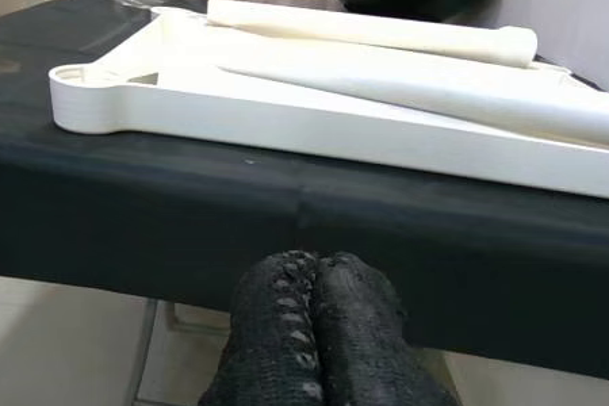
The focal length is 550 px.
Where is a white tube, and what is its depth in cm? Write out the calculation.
Location: (510, 46)
Edges: (209, 8), (537, 49)
Span in the image = √((537 - 209)² + (49 - 8)²) = 331 px
Physical span ≈ 38.2 cm
Distance = focal length × physical span / span in the image = 550 × 38.2 / 331 = 63.5 cm
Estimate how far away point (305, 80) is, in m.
0.382
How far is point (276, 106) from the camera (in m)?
0.347
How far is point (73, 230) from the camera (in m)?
0.323
